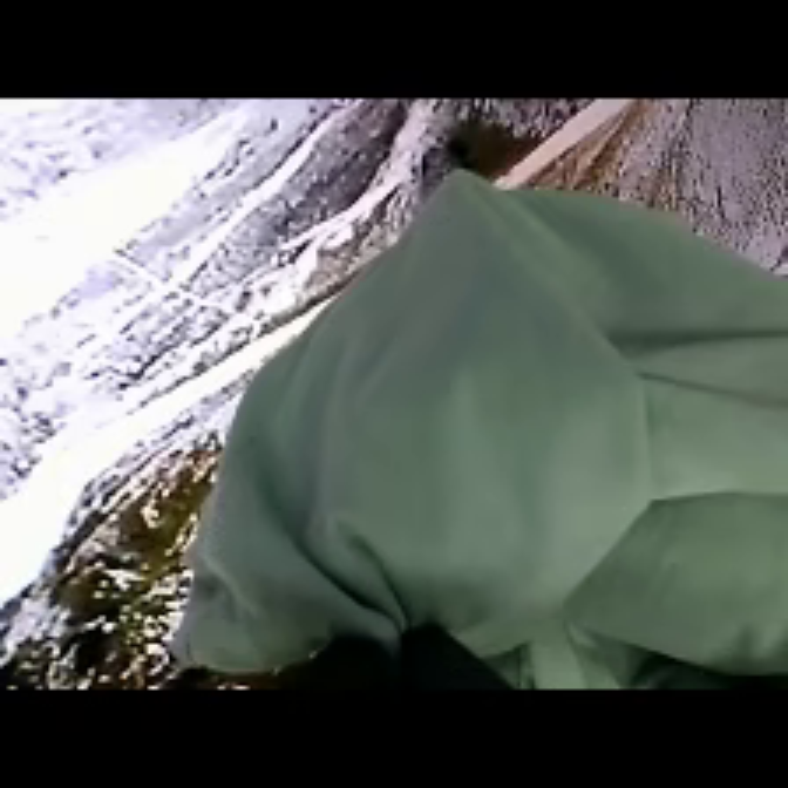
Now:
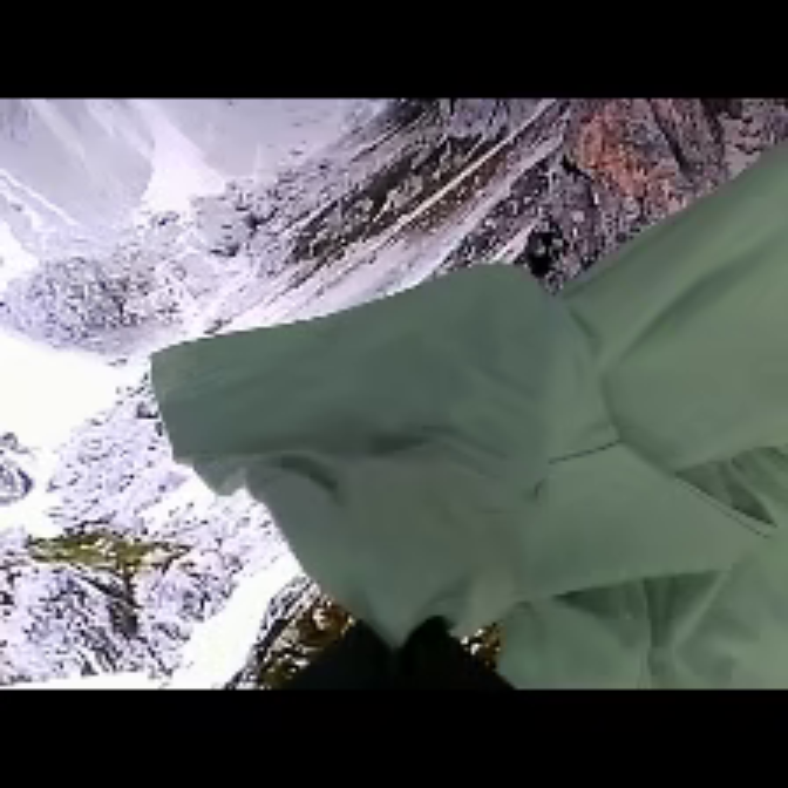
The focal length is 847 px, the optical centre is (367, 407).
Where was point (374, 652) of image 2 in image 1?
on the gripper
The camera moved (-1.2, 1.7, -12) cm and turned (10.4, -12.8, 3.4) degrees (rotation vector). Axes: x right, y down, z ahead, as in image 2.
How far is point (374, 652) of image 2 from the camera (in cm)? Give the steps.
In image 1: it moves with the camera, so can't triangulate
Depth ≈ 11.4 cm
